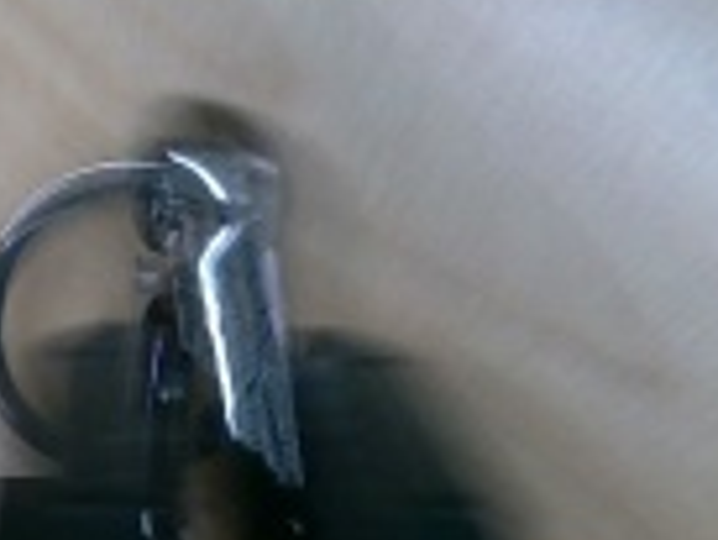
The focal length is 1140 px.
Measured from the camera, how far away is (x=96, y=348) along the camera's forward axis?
3.97 inches

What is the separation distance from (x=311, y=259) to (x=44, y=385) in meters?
0.03

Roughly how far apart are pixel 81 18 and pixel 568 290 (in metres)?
0.06

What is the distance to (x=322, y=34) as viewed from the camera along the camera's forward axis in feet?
0.39

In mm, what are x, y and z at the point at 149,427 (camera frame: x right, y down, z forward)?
(-17, 12, 89)

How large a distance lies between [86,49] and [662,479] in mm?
73

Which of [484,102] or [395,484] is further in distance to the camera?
[484,102]

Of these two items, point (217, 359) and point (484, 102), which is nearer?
point (217, 359)

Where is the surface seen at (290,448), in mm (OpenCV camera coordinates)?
(-6, 14, 91)

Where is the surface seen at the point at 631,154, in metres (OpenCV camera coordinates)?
(0.026, -0.011, 0.124)

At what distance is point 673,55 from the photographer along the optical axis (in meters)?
0.12

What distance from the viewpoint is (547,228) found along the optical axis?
12.2 centimetres

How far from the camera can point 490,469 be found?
4.73 inches

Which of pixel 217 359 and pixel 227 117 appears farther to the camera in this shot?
pixel 227 117

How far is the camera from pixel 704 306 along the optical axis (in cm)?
12.5

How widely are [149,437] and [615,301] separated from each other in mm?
55

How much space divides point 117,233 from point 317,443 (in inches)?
1.43

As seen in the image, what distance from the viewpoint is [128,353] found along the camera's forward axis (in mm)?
95

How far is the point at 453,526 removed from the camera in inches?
3.14

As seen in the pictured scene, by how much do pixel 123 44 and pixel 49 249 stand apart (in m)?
0.02

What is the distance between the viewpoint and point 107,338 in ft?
0.33
